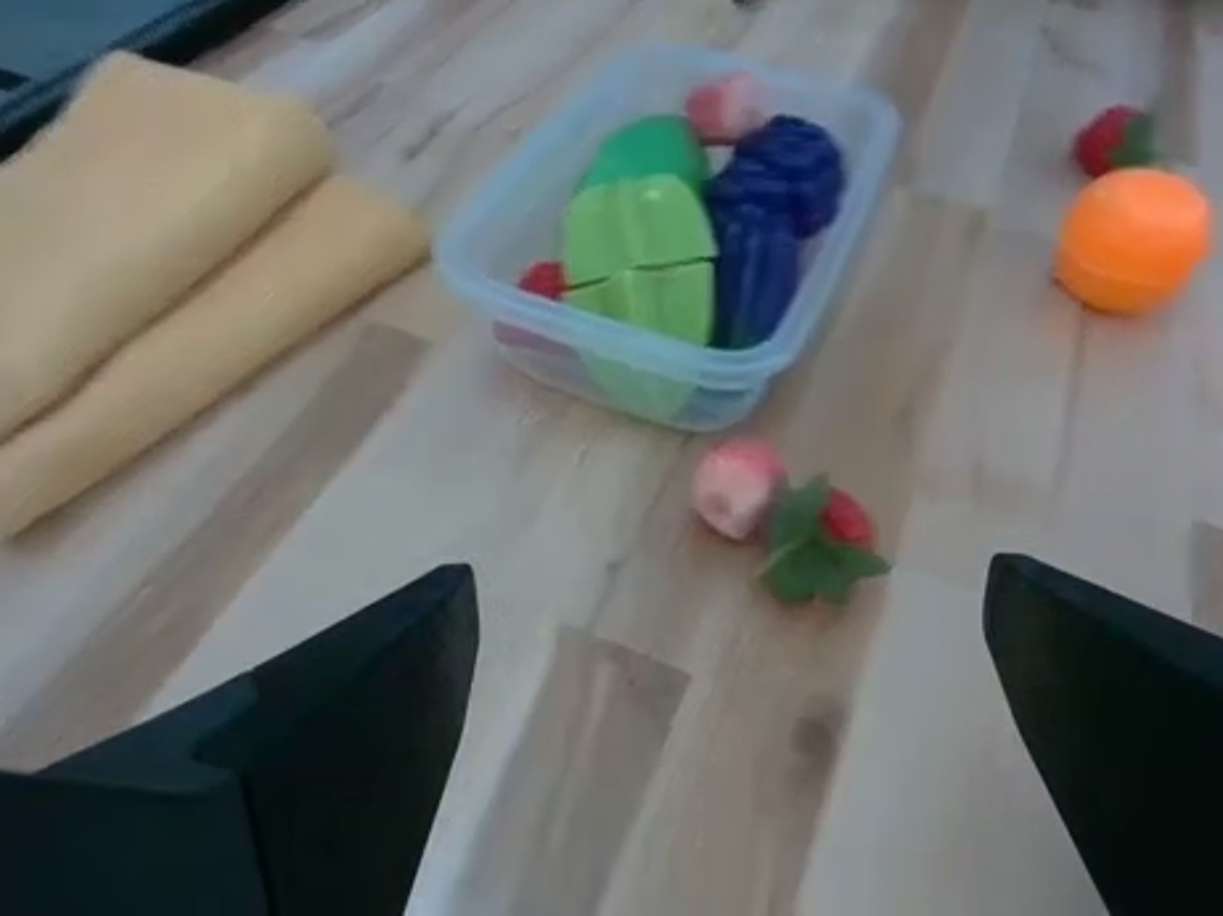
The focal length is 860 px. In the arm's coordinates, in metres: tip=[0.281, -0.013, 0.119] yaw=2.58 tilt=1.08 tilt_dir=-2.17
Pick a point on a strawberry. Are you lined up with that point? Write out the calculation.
Strawberry: pixel (1113, 144)
Where the gripper would land if lowered vertically: (651, 884)
Error right in the picture ≈ 0.205 m
Error up in the picture ≈ 0.300 m
Picture right, in the arm's axes = (cos(yaw), sin(yaw)) = (cos(2.58), sin(2.58)) = (-0.846, 0.533)
Picture up, in the arm's axes = (-sin(yaw), cos(yaw)) = (-0.533, -0.846)
Move = error right · picture right + error up · picture up = 0.205 · (-0.846, 0.533) + 0.300 · (-0.533, -0.846) = (-0.333, -0.145) m
Target = tip + move = (0.281, -0.013) + (-0.333, -0.145) = (-0.052, -0.158) m
Length of the move = √((-0.333)² + (-0.145)²) = 0.363 m
Lined up (within 0.02 m)? 0.363 ≥ 0.02, so no
